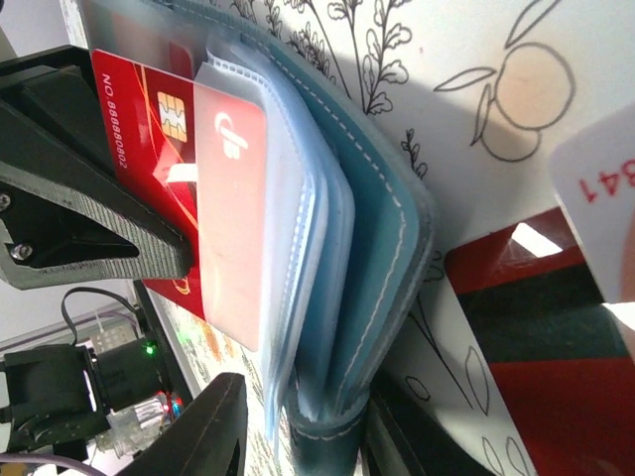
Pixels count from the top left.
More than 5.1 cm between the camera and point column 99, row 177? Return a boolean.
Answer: True
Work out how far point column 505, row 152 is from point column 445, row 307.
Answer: From point column 505, row 152 to point column 445, row 307 it is 2.8 cm.
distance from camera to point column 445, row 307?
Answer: Along the camera's viewing axis, point column 445, row 307 is 7.0 cm out.
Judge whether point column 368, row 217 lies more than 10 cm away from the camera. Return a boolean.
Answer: False
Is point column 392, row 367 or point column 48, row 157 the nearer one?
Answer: Of point column 392, row 367 and point column 48, row 157, the camera is closer to point column 392, row 367.
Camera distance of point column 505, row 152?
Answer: From where the picture was taken, point column 505, row 152 is about 5.2 cm away.
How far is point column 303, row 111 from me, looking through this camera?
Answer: In camera coordinates, point column 303, row 111 has a depth of 7.7 cm.
